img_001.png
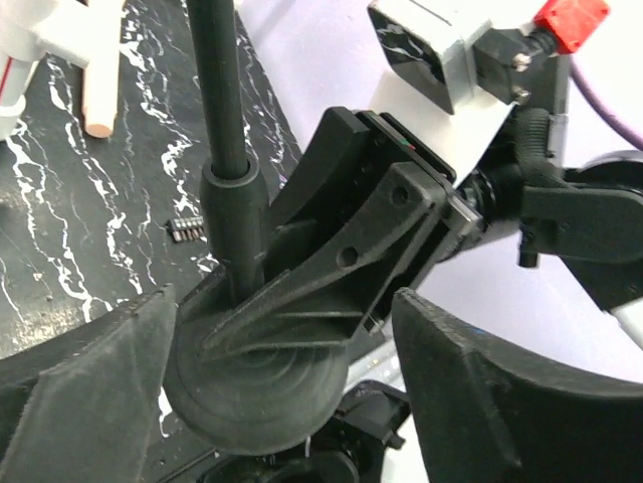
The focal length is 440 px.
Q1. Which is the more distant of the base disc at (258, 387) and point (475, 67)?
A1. The base disc at (258, 387).

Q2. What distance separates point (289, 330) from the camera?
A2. 8.3 in.

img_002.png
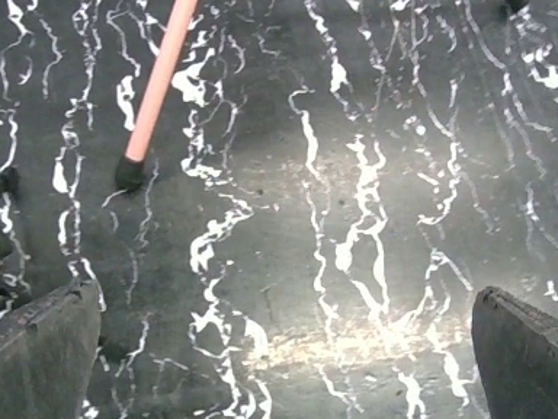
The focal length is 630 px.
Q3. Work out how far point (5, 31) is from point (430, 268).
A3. 16.0 in.

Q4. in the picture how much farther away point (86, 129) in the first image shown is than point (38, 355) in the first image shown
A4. 13.2 in.

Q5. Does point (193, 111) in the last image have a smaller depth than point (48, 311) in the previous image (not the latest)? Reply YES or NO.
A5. NO.

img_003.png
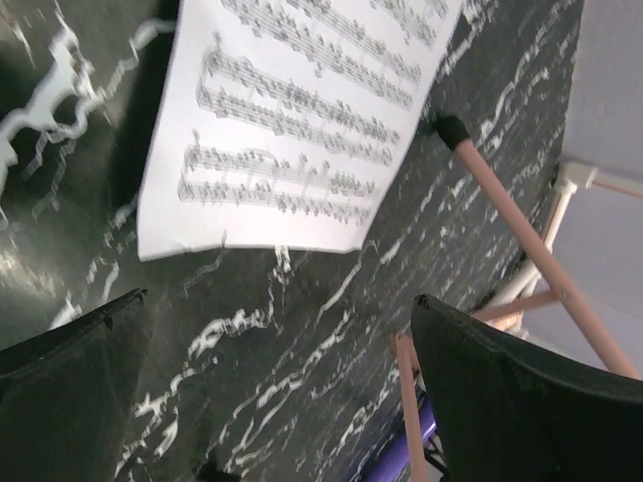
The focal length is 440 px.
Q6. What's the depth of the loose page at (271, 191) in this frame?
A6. 9.6 in.

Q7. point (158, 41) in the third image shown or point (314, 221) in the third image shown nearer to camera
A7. Point (158, 41) in the third image shown.

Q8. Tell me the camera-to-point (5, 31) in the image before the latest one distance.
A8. 21.3 in.

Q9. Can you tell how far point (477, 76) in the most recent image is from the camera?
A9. 14.7 in.

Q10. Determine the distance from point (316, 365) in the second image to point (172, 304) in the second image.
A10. 4.4 in.

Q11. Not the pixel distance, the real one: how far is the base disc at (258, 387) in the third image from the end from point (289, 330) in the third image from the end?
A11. 1.5 in.

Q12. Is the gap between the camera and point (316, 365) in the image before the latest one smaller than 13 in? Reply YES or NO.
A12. NO.

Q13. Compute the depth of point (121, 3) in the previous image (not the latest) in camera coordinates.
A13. 22.0 in.

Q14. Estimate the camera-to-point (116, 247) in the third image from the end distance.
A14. 15.5 in.

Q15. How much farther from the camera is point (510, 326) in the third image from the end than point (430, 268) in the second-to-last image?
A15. 3.7 in.

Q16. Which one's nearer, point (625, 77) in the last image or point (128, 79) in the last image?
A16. Point (128, 79) in the last image.

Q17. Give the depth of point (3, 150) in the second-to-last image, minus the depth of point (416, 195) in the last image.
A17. 4.5 in.

